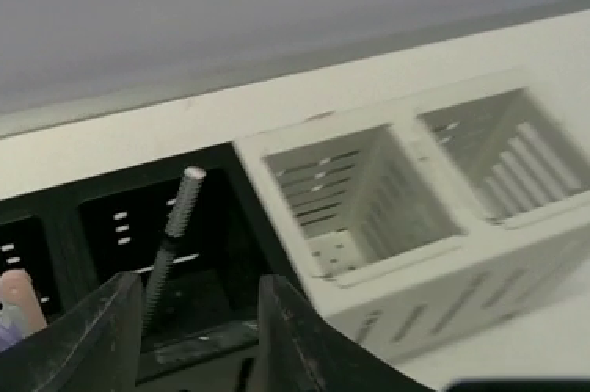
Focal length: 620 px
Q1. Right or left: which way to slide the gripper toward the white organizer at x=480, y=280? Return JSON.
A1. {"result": "right"}

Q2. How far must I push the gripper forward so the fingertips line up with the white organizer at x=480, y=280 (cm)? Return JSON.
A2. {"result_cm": 9.0}

